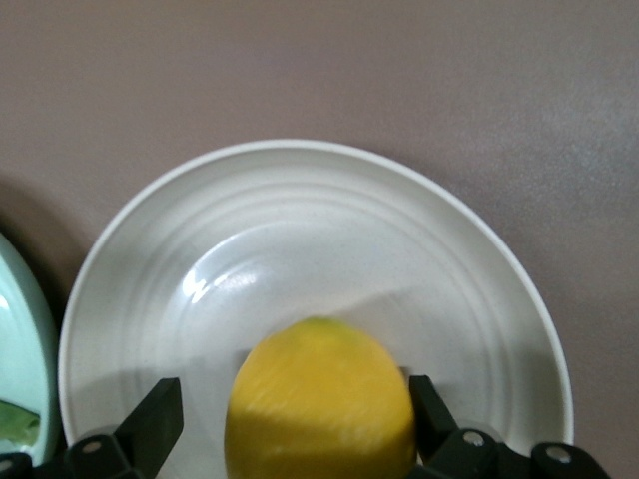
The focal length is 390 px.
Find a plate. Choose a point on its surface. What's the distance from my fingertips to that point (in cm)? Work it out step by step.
Where the fingertips would meet: at (296, 381), depth: about 16.4 cm
Plate: at (301, 229), depth: about 16.1 cm
Ahead = object depth - fingertip depth = 16.1 - 16.4 = -0.3 cm
Right of the fingertips: about 0.2 cm
Down from the fingertips: about -6.5 cm
Straight-line distance = sqrt(ahead^2 + right^2 + down^2) = sqrt((-0.3)^2 + 0.2^2 + (-6.5)^2) = 6.5 cm
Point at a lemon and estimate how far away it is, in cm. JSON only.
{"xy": [319, 399], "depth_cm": 12.3}
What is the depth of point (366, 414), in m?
0.122
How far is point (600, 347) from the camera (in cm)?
14.5
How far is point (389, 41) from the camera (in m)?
0.152
